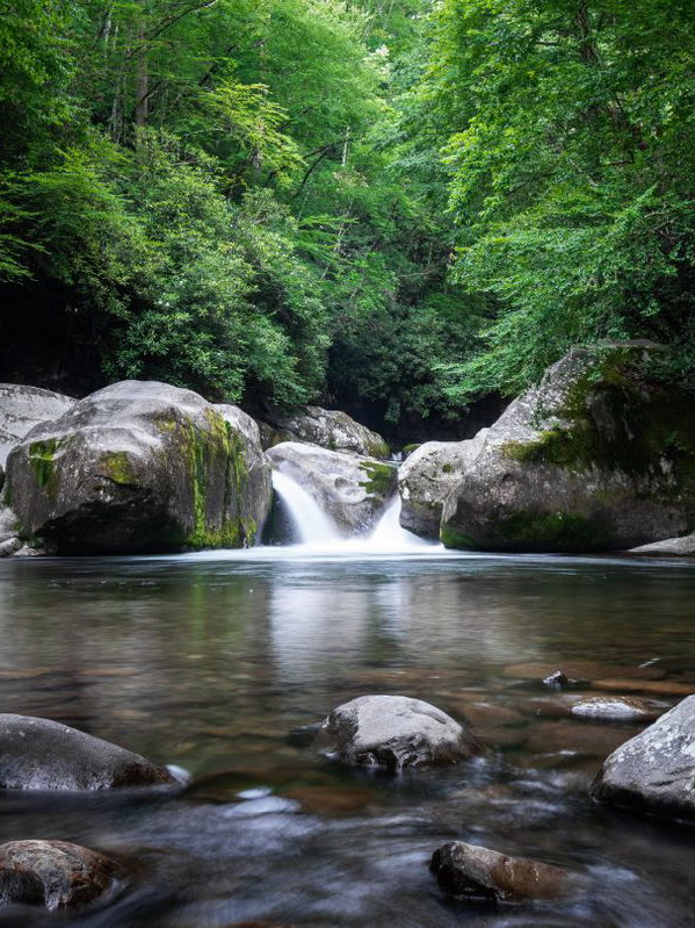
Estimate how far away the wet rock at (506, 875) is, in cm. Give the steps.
Opposite edges: (430, 859), (563, 892)
Real size ~ 28.5 cm
Size in the image = sqrt((563 - 430)**2 + (892 - 859)**2) = 137 px
Focal length ~ 800 px
Distance = focal length * real size / size in the image = 800 * 28.5 / 137 = 166.4 cm
